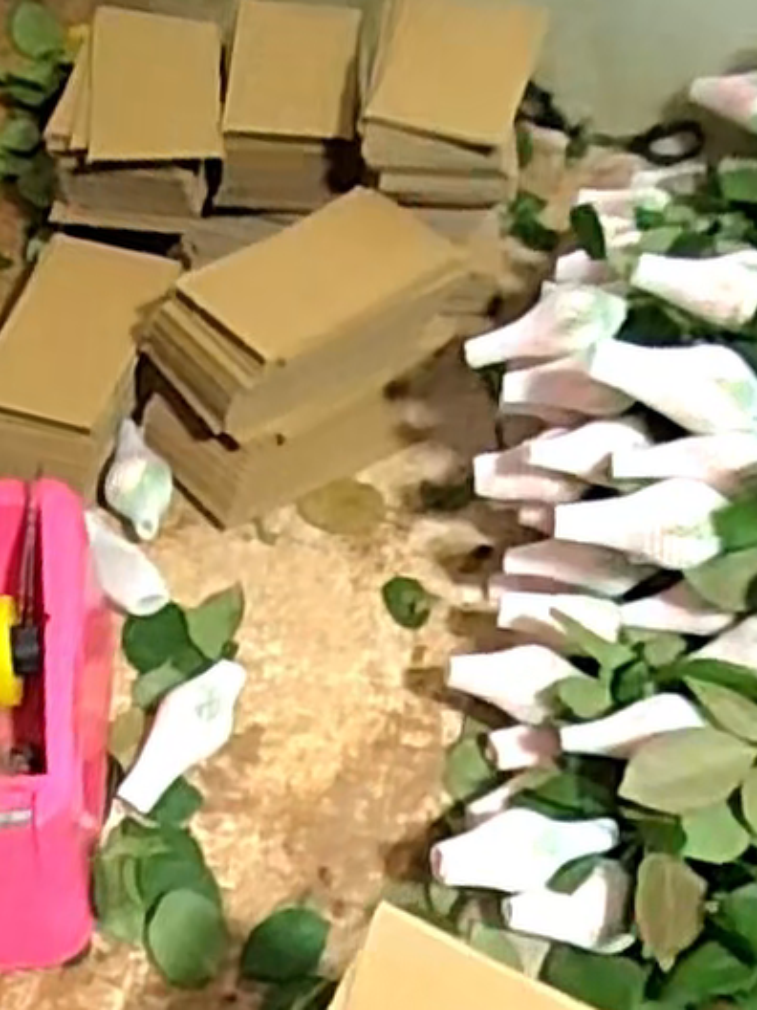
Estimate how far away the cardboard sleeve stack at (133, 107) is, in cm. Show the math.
Edges: (137, 10), (137, 231)
Actual size ≈ 14.1 cm
Size in pixels = 231 − 10 = 221 px
Focal length ≈ 1360 px
Depth = focal length × actual size ÷ size in pixels = 1360 × 14.1 ÷ 221 = 86.8 cm
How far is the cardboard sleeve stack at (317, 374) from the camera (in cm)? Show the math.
Edges: (141, 423), (471, 259)
Actual size ≈ 20.9 cm
Size in pixels = √((471 − 141)² + (423 − 259)²) = 369 px
Depth = focal length × actual size ÷ size in pixels = 1360 × 20.9 ÷ 369 = 77.0 cm
